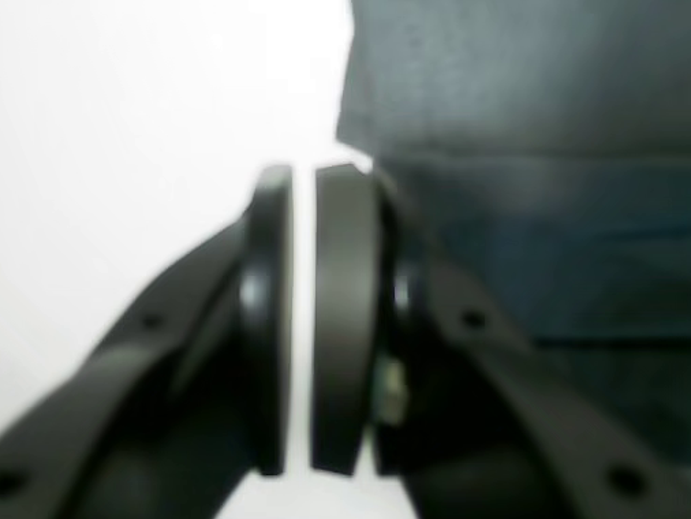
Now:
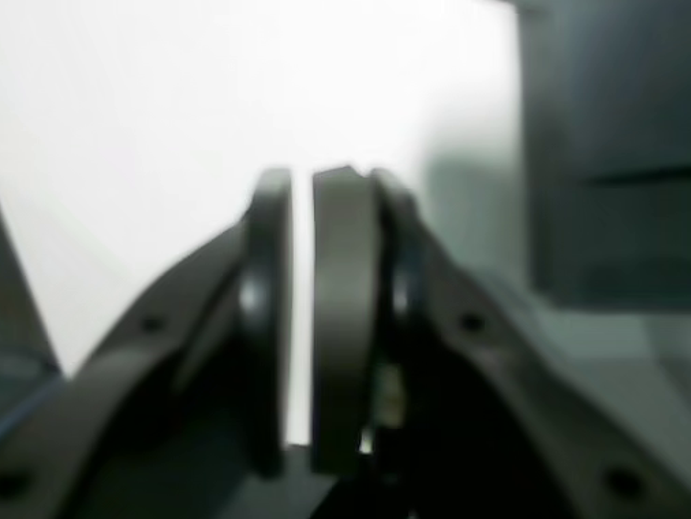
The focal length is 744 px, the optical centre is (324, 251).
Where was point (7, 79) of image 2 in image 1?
out of view
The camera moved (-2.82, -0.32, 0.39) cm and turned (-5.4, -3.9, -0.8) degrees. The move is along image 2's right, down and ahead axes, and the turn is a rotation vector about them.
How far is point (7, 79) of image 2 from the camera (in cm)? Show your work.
In image 1: out of view, so can't triangulate
Depth: about 23.6 cm
